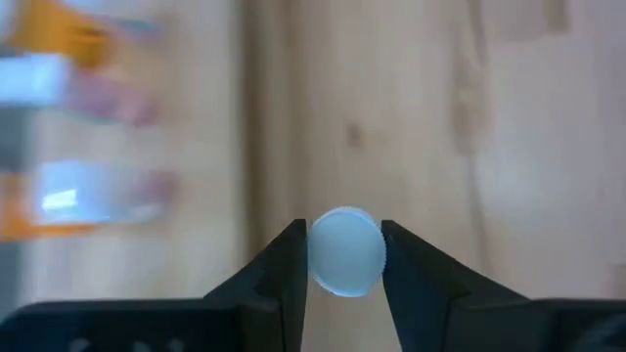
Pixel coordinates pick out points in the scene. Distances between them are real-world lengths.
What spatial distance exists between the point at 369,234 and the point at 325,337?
0.13 meters

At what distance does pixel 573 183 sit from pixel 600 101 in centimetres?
4.5

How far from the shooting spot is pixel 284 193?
218 millimetres

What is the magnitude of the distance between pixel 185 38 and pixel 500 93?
0.638ft

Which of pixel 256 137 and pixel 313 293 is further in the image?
pixel 256 137

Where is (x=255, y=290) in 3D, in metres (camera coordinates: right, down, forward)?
(-0.012, 0.021, 0.061)

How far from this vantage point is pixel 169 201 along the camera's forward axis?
0.19m

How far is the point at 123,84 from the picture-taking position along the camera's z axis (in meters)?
0.21

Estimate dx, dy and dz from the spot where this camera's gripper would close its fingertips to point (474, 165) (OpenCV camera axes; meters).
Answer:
(0.081, -0.027, 0.072)

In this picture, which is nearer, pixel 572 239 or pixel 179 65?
pixel 572 239

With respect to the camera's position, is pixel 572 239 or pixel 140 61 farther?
pixel 140 61

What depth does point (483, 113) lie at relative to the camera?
18.2cm

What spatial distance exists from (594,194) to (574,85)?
2.31 inches

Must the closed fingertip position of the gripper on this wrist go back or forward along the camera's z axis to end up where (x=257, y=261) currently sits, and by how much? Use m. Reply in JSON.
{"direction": "back", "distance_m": 0.035}

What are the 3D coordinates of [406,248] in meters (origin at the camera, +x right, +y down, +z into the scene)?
(0.024, 0.018, 0.082)

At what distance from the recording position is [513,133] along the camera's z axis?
17.6 centimetres

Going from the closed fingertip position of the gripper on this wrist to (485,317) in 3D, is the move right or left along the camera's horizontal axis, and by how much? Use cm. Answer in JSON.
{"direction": "right", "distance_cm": 1.7}

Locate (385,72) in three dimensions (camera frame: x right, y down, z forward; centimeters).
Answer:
(4.5, -6.8, 20.3)

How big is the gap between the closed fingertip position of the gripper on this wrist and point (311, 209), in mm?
102

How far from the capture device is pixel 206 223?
18.5cm

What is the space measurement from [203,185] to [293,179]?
5.9 centimetres

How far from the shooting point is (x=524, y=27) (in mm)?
178

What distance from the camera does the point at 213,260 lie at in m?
0.18

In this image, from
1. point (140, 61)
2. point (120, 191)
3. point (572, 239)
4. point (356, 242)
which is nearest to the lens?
point (356, 242)

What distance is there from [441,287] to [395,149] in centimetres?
14.1

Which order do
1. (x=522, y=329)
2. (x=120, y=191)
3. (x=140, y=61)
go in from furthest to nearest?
(x=140, y=61)
(x=120, y=191)
(x=522, y=329)

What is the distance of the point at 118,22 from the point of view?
22.1 cm
